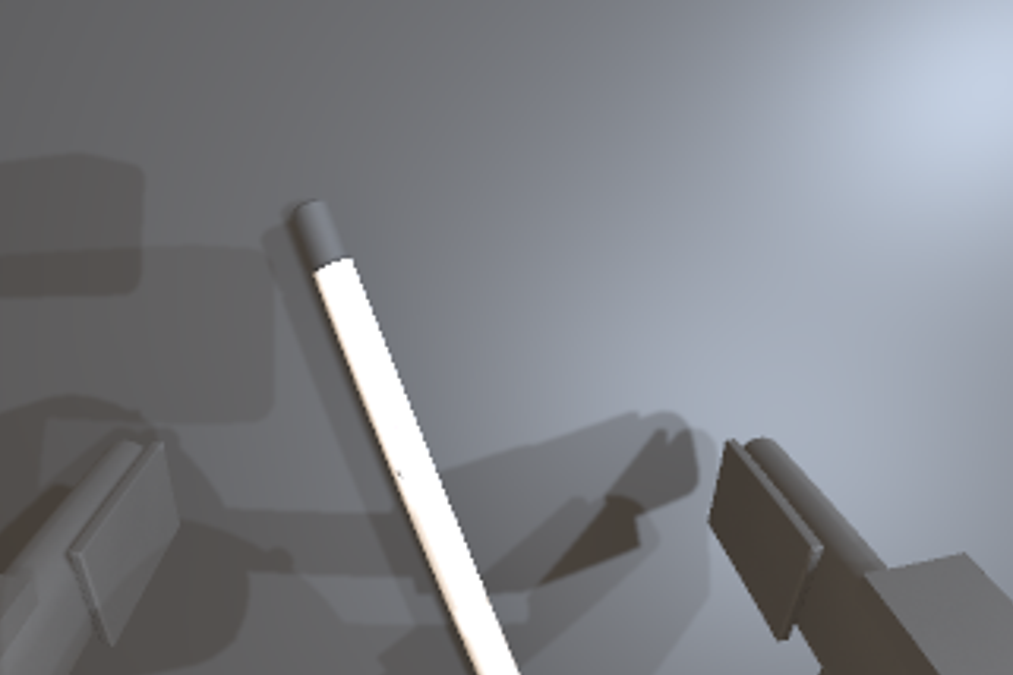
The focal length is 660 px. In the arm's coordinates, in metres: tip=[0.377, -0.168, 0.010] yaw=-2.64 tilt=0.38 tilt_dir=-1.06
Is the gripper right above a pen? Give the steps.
Pen: pixel (418, 481)
Spot straight below the gripper: (444, 476)
Gap right in the picture ≈ -0.005 m
Gap up in the picture ≈ 0.001 m
Picture right, in the arm's axes = (cos(yaw), sin(yaw)) = (cos(-2.64), sin(-2.64)) = (-0.877, -0.481)
Picture up, in the arm's axes = (-sin(yaw), cos(yaw)) = (0.481, -0.877)
Move = gap right × picture right + gap up × picture up = -0.005 × (-0.877, -0.481) + 0.001 × (0.481, -0.877) = (0.005, 0.002) m
New position = tip + move = (0.377, -0.168) + (0.005, 0.002) = (0.382, -0.166) m
Length of the move = √(0.005² + 0.002²) = 0.005 m
Lined up (within 0.02 m)? 0.005 < 0.02, so yes
